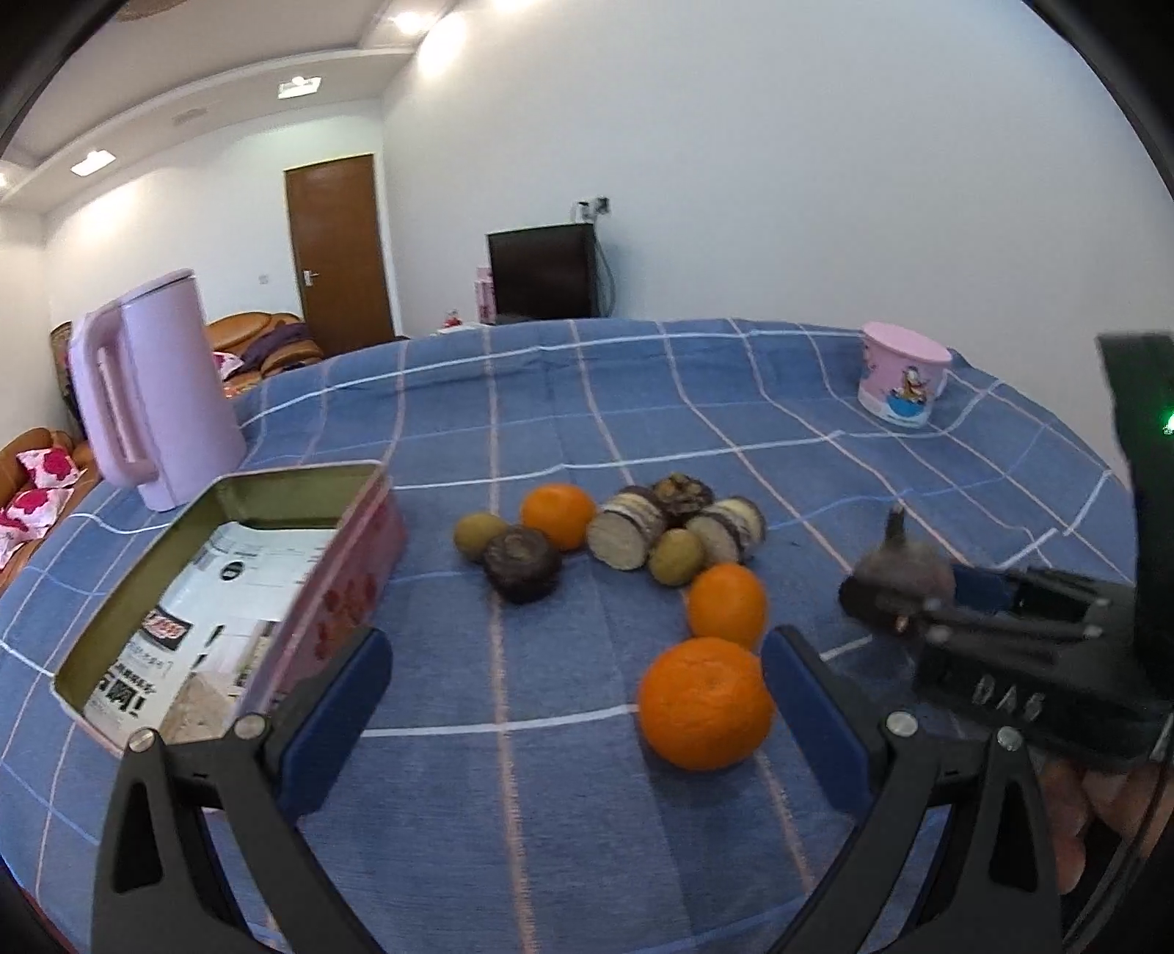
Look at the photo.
In standard image pixel coordinates, would the check x(the dark lumpy fruit at (519, 561)) > x(the orange at (706, 710)) pass?
Answer:
no
Seen from the camera, does reaching the orange at (706, 710) from its right put the hand between the dark lumpy fruit at (519, 561) and the orange at (706, 710)?
Answer:
no
Would the dark lumpy fruit at (519, 561) lead if the orange at (706, 710) and the dark lumpy fruit at (519, 561) got reeled in toward the camera together?
Answer:
no
